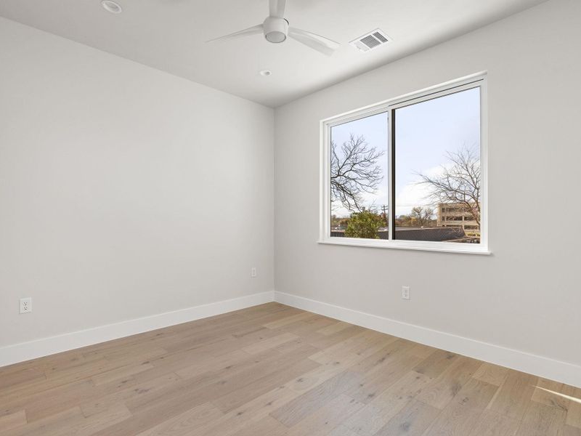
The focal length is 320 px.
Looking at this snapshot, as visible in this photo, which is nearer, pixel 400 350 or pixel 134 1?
pixel 134 1

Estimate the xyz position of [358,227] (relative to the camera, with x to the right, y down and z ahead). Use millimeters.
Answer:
(755, 109, 3578)

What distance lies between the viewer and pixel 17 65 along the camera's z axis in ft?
8.23

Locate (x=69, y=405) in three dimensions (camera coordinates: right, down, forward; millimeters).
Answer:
(-1316, 1117, 1920)

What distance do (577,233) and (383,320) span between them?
1.69m

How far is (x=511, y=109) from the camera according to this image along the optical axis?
2398 mm

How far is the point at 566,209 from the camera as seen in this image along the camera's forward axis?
2.17 metres

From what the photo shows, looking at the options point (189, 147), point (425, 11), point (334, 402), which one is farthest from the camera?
point (189, 147)

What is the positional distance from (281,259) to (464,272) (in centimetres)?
228

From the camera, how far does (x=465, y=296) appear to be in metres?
2.62

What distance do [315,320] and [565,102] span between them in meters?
2.83

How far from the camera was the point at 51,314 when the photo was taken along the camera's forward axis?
8.68 ft

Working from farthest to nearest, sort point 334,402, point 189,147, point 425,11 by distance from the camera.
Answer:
1. point 189,147
2. point 425,11
3. point 334,402

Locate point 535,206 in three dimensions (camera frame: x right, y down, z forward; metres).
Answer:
(1.75, -0.08, 2.30)

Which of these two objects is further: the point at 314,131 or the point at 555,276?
the point at 314,131

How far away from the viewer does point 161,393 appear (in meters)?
2.05

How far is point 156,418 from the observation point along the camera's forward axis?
1.80 meters

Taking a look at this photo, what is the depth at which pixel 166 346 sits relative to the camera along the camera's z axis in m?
2.80

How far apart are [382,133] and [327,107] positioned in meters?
0.74

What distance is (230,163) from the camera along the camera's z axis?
3924 mm

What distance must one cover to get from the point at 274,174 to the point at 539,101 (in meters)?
2.92

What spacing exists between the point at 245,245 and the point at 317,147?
151 centimetres

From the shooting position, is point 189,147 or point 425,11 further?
point 189,147
